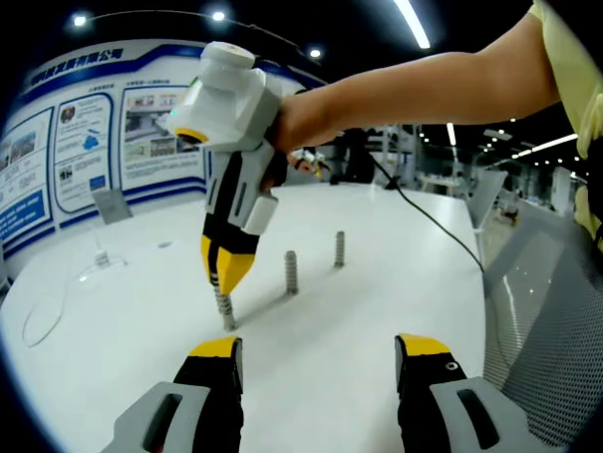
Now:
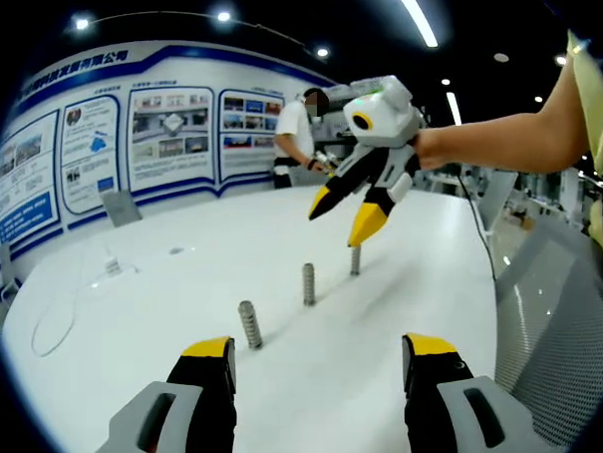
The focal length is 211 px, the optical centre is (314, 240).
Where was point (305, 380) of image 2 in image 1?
[286, 367]
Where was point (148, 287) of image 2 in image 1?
[135, 279]
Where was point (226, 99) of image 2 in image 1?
hidden
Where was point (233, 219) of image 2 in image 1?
hidden
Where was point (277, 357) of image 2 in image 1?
[259, 344]
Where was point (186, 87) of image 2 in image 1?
[179, 86]
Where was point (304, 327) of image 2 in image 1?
[287, 316]
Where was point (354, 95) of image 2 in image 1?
hidden
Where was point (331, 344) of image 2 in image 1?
[313, 332]
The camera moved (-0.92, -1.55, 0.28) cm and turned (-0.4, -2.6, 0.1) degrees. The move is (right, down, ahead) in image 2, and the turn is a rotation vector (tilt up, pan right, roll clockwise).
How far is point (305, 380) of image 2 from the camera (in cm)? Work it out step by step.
In image 1: (286, 367)
Lens distortion: too large to triangulate
Estimated depth ~ 16.0 cm
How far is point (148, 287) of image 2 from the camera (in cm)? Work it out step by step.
In image 1: (135, 279)
Lens distortion: too large to triangulate
Estimated depth ~ 27.4 cm
